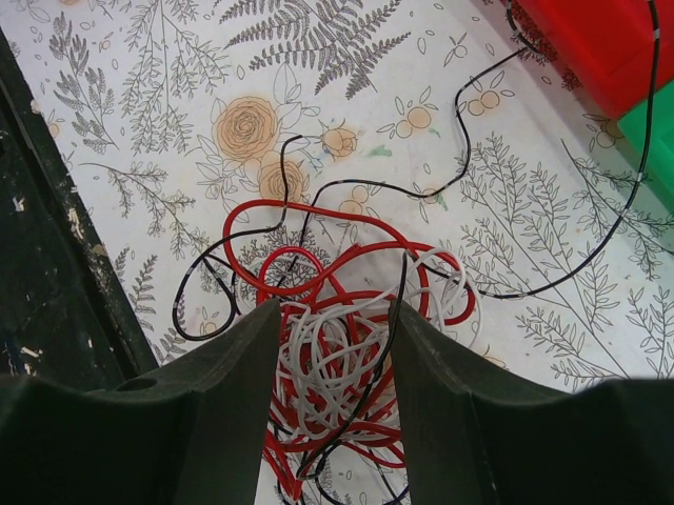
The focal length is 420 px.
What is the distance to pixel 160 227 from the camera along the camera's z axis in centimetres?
24.4

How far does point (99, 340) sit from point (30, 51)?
0.674 feet

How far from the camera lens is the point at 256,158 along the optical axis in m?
0.236

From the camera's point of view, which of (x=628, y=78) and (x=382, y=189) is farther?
(x=382, y=189)

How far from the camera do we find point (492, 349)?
7.81 inches

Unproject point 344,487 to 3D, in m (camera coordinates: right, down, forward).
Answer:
(0.004, 0.116, 0.206)

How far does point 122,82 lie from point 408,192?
0.196 metres

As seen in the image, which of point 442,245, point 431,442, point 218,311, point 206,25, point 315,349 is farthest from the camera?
point 206,25

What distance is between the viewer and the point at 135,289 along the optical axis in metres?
0.243

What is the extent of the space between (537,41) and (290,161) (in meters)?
0.143

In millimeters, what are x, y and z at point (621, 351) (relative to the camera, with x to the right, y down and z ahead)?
(130, 43, 187)

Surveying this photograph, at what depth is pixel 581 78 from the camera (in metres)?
0.178

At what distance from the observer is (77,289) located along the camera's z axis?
0.258 metres

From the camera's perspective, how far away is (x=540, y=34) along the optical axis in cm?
21.0

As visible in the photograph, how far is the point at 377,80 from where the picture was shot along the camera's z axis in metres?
0.225

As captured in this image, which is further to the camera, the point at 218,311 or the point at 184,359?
the point at 218,311

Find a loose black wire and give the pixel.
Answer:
(468, 145)

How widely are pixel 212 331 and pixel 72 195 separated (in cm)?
13.6
